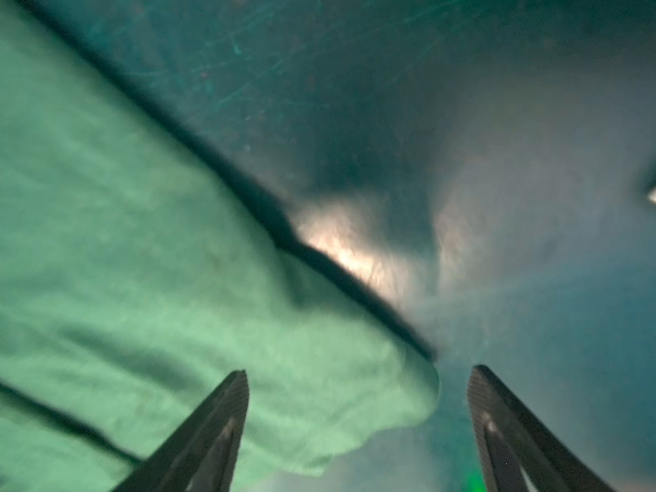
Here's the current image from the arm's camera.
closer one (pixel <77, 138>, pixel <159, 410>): pixel <77, 138>
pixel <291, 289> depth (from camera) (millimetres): 115
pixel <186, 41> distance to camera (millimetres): 84
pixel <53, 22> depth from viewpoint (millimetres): 86
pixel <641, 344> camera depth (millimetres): 119
